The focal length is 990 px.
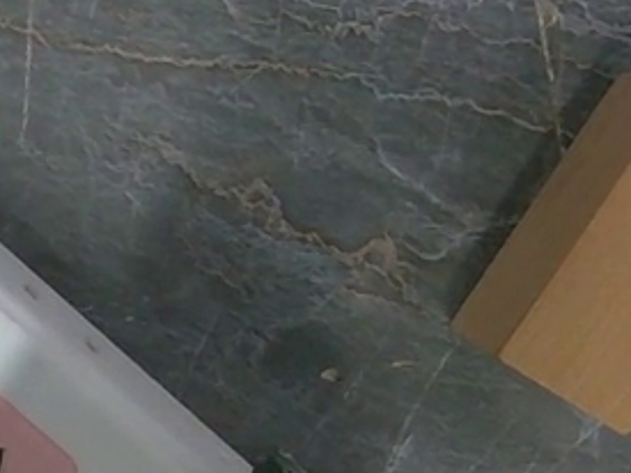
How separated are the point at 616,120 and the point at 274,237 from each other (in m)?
0.056

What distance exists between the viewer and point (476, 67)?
178 mm

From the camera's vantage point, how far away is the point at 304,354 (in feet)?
0.587

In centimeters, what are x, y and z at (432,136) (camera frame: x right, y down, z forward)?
(1.8, -1.6, 17.8)

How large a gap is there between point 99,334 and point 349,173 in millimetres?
51

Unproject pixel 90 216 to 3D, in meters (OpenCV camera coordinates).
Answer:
(-0.039, -0.004, 0.170)

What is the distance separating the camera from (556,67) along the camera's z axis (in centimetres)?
18.0

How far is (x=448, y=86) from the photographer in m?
0.178

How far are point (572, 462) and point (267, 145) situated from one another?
3.14 inches

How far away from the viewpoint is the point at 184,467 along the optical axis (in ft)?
0.485

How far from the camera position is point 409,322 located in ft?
0.595

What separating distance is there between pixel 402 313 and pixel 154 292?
44 millimetres

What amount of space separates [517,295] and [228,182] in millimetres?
50

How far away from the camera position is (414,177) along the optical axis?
0.586 feet

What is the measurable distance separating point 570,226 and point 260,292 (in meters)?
0.050

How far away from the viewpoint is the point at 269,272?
176mm

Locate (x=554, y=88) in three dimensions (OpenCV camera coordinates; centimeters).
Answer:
(3.8, -2.4, 18.1)

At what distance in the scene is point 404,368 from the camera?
0.182 metres
